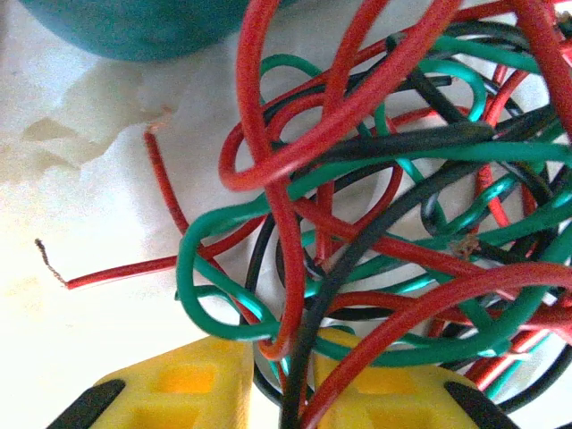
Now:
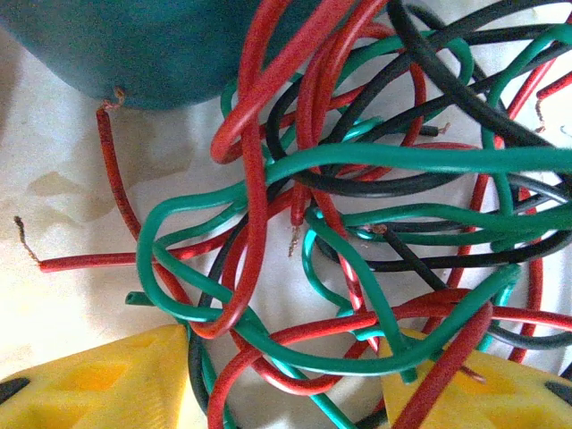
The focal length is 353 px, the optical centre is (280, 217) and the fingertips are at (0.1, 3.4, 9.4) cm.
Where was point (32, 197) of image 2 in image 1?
[28, 142]
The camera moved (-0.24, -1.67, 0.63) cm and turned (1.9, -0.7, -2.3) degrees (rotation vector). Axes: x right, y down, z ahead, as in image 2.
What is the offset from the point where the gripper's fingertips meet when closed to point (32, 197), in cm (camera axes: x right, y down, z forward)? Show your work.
Match in image 1: (28, 142)
Lens distortion: small
Without the rotation = (28, 142) rotated by (-1.9, 0.7, 2.3) degrees = (39, 145)
Disparity in y = 145 - 197 = -52 px
Pixels from centre = 145 - 217 = -72 px
Depth = (focal length * move down - pixels from centre * move ahead) / disparity = (353 * (-1.67) - (-72) * 0.63) / (-52) = (-589.51 - (-45.36)) / (-52) = -544.15 / (-52) = 10.5 cm
Right of the camera = (x - centre x) * depth / focal length = (32 - 280) * 10.5 / 353 = -7.4 cm
Down from the camera = (y - centre y) * depth / focal length = (197 - 217) * 10.5 / 353 = -0.6 cm
From the fingertips = (right, down, depth) - fingertips = (-7.4, -0.6, 10.5) - (0.1, 3.4, 9.4) = (-7.5, -4.0, 1.1) cm
Would closing now pinch that exact spot? no
